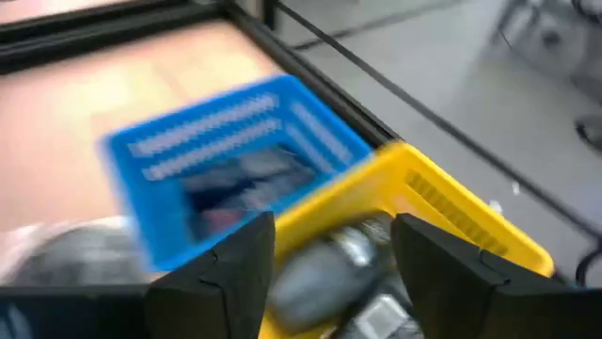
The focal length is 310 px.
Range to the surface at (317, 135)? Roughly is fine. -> 25 centimeters
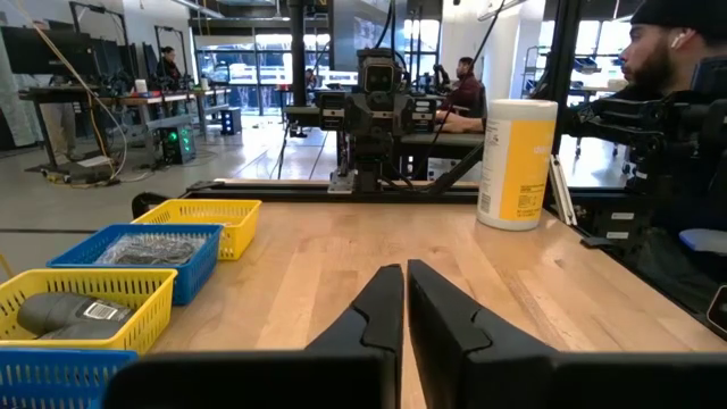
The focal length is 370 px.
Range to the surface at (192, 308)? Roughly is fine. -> 40 centimeters
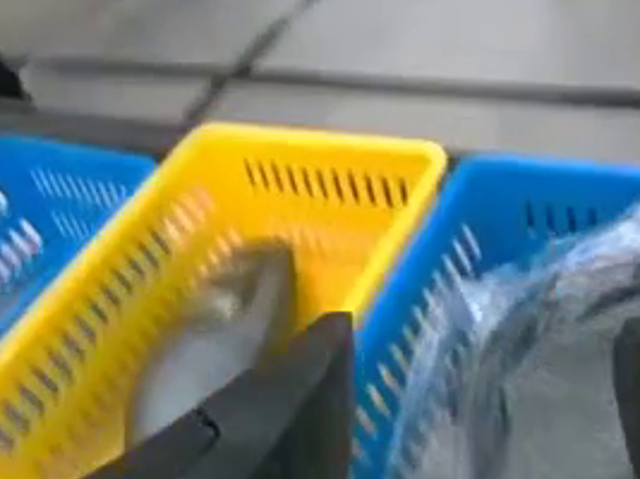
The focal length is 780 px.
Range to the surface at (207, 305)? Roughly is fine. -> 28 centimeters
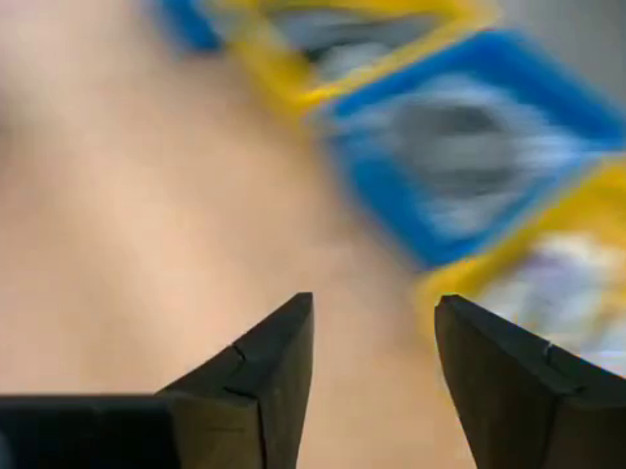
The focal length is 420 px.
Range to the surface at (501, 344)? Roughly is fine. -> 7 centimeters
